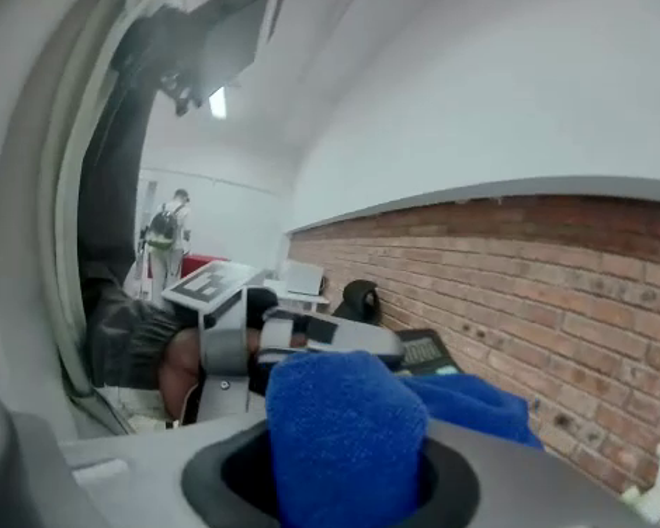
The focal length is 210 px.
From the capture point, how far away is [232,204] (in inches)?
144.20

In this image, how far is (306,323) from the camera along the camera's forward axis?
154mm

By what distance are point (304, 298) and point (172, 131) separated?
4.110 metres

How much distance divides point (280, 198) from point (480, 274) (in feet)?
12.257

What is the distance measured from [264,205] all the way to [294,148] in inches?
48.22

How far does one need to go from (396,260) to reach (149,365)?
1102 millimetres

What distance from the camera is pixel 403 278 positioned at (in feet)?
3.334

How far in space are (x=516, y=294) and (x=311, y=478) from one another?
0.738 metres

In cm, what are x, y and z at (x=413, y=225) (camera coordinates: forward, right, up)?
(103.6, 41.7, 20.2)

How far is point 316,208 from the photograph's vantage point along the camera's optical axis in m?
2.179

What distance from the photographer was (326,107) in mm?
2665

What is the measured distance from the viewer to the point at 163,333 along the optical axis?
124 millimetres

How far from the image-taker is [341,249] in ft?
5.776

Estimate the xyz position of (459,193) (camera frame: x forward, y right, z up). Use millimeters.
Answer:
(697, 464, 270)

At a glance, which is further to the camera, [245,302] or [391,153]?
[391,153]

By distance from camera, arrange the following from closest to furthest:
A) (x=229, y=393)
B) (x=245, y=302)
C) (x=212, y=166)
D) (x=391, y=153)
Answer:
1. (x=229, y=393)
2. (x=245, y=302)
3. (x=391, y=153)
4. (x=212, y=166)

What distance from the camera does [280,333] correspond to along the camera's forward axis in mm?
146

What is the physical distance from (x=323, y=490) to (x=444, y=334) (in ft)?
2.697

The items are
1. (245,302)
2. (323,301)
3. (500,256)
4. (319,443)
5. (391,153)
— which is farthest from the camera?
(323,301)

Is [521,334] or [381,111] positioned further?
[381,111]

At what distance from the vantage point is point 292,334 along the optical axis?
0.149 meters

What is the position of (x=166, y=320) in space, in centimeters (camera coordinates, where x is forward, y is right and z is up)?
(13.4, -12.4, -3.9)

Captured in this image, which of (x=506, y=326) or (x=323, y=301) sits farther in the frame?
(x=323, y=301)
